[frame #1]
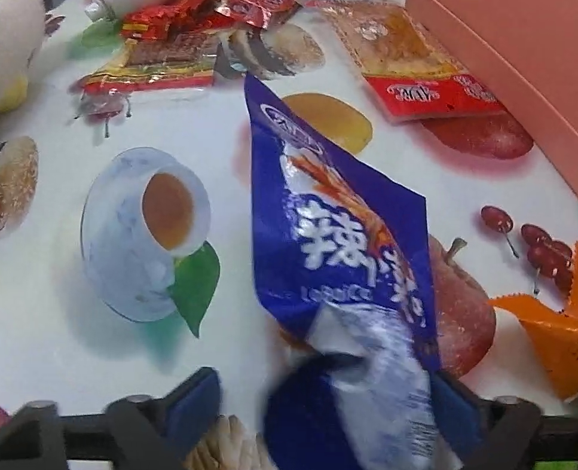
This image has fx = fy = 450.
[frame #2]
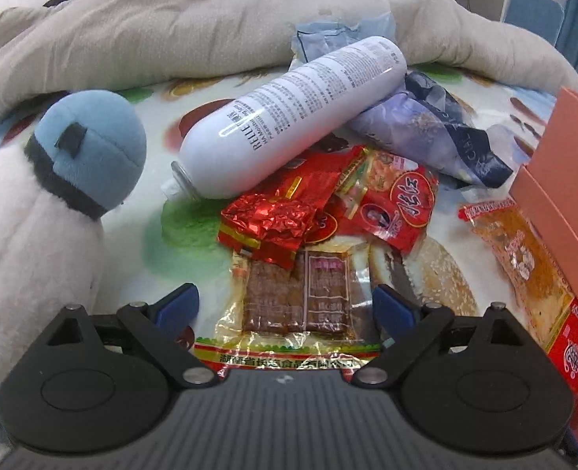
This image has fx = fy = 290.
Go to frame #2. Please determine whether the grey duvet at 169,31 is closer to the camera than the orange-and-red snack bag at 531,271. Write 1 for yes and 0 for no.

0

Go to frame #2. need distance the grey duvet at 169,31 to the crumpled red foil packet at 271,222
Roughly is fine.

287 mm

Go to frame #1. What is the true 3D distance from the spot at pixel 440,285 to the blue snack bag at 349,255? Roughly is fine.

87 mm

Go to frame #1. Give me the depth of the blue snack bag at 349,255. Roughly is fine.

126 mm

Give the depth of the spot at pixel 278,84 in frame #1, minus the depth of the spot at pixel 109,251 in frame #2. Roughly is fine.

116 mm

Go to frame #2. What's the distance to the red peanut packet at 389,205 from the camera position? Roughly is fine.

187 mm

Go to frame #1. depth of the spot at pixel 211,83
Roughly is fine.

288 mm

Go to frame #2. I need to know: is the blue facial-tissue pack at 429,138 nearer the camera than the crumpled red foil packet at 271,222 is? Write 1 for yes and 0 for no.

0

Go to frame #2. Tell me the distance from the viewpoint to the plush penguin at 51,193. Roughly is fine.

87 mm

